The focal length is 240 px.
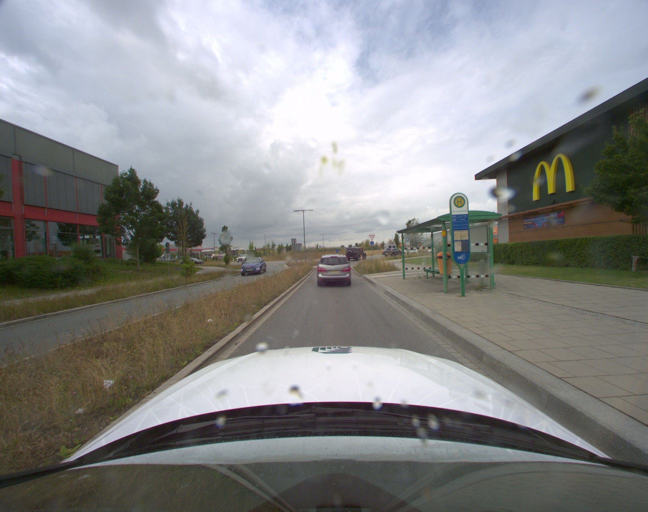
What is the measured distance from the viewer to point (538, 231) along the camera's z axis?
813 inches

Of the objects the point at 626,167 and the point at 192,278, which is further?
the point at 192,278

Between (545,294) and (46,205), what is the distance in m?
33.5

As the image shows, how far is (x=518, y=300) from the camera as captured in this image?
6.01 m

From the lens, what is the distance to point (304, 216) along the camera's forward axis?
31535mm

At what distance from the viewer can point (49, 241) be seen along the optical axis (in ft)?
68.4

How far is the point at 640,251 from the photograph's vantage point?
354 inches

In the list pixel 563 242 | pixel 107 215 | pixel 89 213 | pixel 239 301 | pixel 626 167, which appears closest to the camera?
pixel 239 301

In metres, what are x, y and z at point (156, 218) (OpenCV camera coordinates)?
(-15.34, -3.22, 21.61)

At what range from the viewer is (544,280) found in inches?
338

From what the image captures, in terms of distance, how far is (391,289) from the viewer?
915cm

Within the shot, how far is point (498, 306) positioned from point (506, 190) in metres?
24.6

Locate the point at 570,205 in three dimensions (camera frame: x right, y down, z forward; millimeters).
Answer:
(17706, -3554, 17707)

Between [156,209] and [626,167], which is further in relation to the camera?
[156,209]

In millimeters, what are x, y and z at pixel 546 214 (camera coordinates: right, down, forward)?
(17789, -3254, 19763)

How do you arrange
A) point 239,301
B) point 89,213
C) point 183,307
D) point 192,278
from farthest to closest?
point 89,213, point 192,278, point 239,301, point 183,307

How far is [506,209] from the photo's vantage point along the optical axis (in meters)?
24.4

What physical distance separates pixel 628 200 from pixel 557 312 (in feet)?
24.2

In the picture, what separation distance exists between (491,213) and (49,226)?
3201 centimetres

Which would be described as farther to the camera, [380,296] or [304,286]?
[304,286]

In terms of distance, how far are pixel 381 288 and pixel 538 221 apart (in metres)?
19.2

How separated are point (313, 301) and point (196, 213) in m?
27.8

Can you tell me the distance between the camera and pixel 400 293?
8177mm
